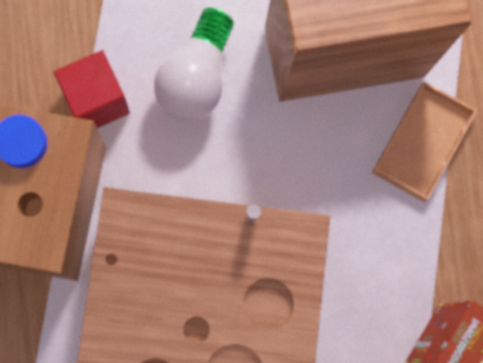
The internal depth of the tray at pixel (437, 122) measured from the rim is 8 mm.
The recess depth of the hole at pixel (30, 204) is 20 mm.
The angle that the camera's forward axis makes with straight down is 13°.
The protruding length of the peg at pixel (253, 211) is 29 mm.
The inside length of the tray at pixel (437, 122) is 72 mm.
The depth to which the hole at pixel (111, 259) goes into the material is 6 mm.
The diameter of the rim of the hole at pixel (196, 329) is 17 mm.
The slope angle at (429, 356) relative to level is 90°.
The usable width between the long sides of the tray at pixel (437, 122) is 39 mm.
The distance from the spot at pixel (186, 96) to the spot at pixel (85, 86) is 69 mm.
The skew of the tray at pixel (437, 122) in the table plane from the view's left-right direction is 60°.
